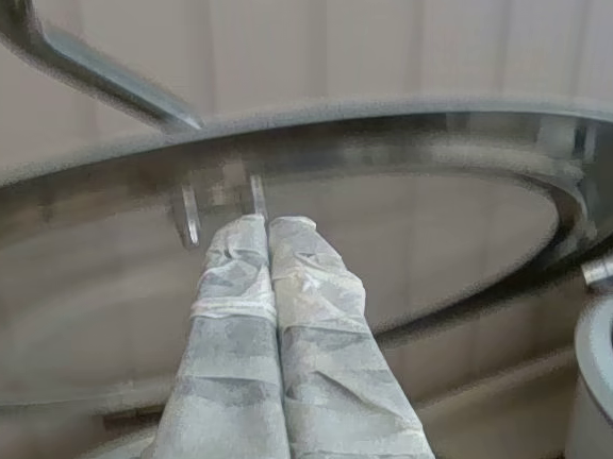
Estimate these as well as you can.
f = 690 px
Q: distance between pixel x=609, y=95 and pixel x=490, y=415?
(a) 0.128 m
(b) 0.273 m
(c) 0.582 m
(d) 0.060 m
(b)
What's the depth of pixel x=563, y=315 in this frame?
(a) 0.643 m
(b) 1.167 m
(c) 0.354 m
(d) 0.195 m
(a)
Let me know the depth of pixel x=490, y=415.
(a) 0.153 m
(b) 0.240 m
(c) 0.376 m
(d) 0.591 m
(d)
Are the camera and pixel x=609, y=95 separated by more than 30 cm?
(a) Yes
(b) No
(a)
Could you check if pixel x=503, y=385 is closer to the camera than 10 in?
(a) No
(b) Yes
(a)
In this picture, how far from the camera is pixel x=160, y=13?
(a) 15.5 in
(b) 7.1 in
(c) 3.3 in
(a)
